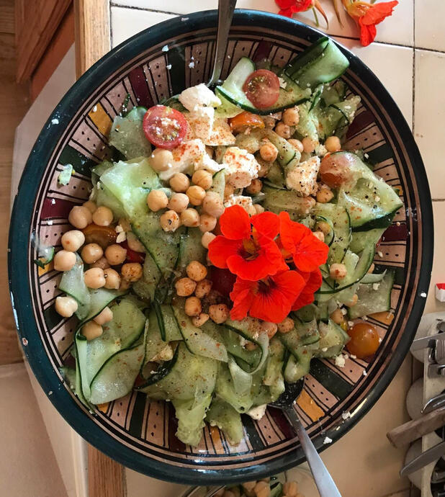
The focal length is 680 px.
Input: How wide is the red cherry tomato at 164,127, so I know how far to open the claw? [millimetres] Roughly is fine.
Output: roughly 25 mm
Input: how wide would u say the ceramic bowl at 88,148 is
[millimetres] Roughly is fine.
Output: roughly 289 mm
Input: Give an estimate of the distance between the ceramic bowl at 88,148 and the sliced cucumber at 317,64. [millimetres] Roughly is fine.
Output: roughly 154 mm
